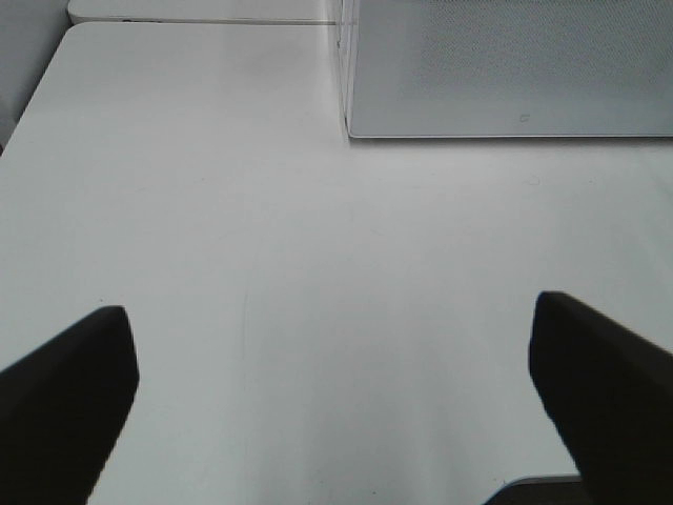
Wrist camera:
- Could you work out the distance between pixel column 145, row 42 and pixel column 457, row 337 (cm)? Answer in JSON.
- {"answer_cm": 53.0}
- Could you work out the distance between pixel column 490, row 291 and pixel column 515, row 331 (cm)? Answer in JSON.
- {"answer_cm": 3.8}
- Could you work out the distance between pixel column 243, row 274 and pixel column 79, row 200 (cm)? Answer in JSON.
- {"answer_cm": 17.8}
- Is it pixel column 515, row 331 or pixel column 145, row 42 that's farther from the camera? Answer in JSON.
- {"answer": "pixel column 145, row 42"}
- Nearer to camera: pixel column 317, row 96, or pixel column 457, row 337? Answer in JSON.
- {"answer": "pixel column 457, row 337"}
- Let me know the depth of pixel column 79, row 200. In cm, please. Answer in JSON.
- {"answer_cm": 48.0}
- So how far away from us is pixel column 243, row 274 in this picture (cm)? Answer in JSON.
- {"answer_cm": 42.8}
